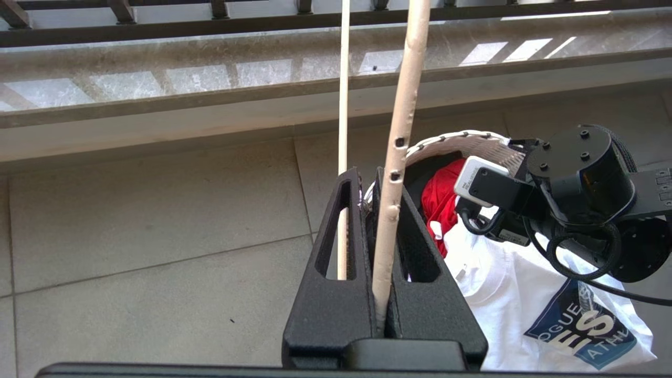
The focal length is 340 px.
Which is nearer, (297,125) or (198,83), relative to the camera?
(198,83)

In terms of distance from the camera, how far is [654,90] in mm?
1044

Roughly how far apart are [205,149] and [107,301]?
0.371 meters

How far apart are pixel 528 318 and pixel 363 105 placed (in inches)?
18.09

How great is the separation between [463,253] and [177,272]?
1.941 feet

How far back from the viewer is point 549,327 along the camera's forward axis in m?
0.410

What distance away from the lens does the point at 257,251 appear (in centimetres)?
76.9

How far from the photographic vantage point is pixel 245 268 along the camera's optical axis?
0.757 meters

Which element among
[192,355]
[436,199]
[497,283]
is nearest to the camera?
[497,283]

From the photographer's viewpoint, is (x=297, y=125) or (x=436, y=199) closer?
(x=436, y=199)

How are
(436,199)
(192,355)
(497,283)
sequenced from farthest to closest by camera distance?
(192,355), (436,199), (497,283)

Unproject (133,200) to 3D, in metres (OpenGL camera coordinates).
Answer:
(-0.444, -0.012, -0.739)

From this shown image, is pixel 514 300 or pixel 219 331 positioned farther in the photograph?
pixel 219 331

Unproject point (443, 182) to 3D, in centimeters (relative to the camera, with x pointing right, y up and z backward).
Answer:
(16.1, 1.8, -52.3)

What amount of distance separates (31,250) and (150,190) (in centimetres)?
24.7

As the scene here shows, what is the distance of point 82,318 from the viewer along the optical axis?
0.677 meters

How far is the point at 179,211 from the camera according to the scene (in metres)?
0.754

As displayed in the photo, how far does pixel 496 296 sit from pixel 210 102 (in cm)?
45.5

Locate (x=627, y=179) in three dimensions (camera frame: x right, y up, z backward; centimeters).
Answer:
(20.5, 1.1, -24.1)

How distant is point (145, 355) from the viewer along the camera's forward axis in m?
0.686

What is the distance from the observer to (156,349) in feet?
2.272

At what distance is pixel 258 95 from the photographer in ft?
1.669

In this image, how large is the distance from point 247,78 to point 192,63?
0.253 ft
